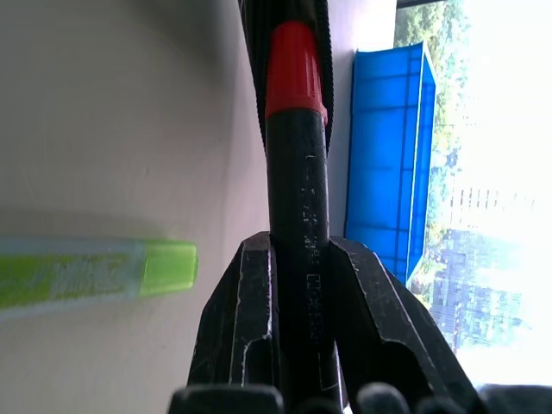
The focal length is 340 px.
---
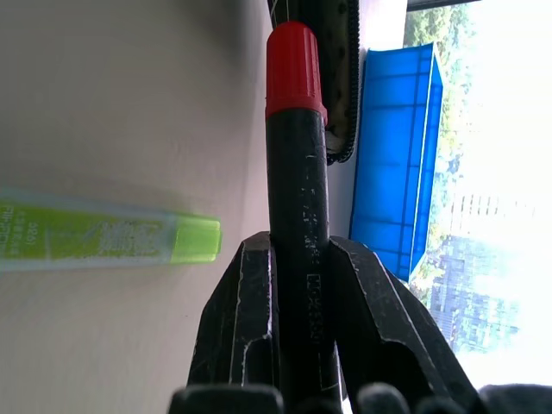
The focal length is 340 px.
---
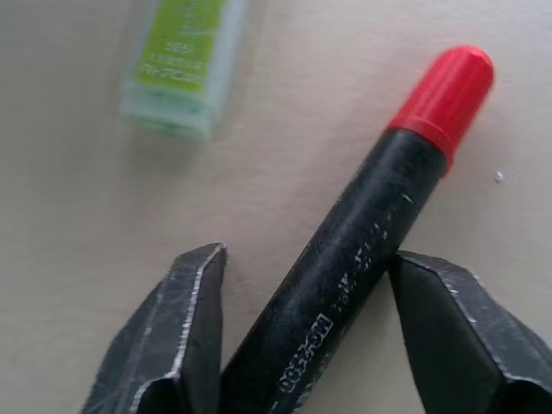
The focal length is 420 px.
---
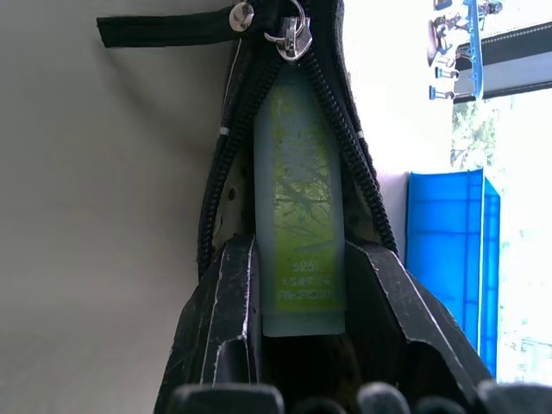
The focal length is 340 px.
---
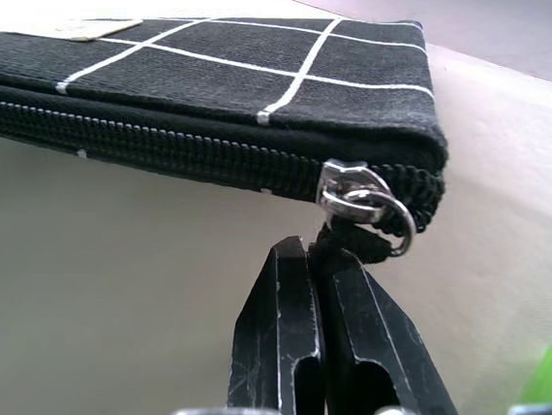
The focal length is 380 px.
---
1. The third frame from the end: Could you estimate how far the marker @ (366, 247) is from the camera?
~9.0cm
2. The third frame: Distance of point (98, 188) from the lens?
~10.5cm
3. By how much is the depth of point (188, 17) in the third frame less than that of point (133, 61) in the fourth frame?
2.2cm
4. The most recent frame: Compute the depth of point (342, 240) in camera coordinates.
~7.8cm
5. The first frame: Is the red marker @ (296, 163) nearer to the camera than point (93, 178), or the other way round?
the red marker @ (296, 163)
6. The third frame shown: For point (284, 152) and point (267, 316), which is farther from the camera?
point (284, 152)
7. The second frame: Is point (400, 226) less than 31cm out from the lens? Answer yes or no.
no
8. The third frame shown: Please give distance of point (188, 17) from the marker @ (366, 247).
~7.1cm
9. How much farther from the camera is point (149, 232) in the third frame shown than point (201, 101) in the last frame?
2.1cm
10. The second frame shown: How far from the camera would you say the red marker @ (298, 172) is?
~9.0cm
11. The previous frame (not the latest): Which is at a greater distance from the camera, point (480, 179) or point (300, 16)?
point (480, 179)
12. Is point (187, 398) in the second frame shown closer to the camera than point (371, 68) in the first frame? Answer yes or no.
yes
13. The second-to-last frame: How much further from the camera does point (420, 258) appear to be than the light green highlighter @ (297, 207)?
~32.6cm
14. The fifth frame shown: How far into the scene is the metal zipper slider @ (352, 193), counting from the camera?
~7.1cm
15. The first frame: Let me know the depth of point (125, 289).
~14.1cm
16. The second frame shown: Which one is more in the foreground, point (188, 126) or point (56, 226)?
point (56, 226)
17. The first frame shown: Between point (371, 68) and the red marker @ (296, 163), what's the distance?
~39.2cm
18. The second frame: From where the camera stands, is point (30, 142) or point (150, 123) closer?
point (30, 142)
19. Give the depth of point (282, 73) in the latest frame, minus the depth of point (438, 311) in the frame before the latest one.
4.8cm
